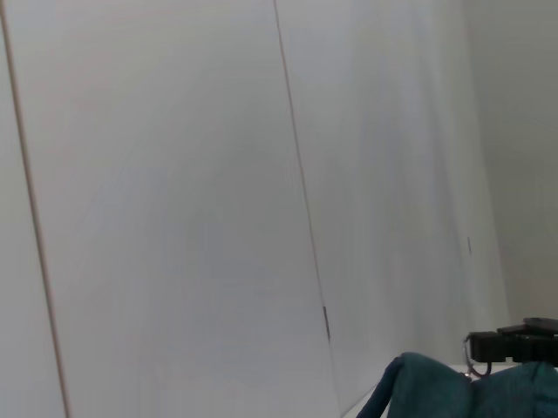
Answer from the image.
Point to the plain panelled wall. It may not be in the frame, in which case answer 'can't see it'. (x=175, y=175)
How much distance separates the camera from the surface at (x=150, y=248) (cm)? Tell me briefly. Roughly 45.9 cm.
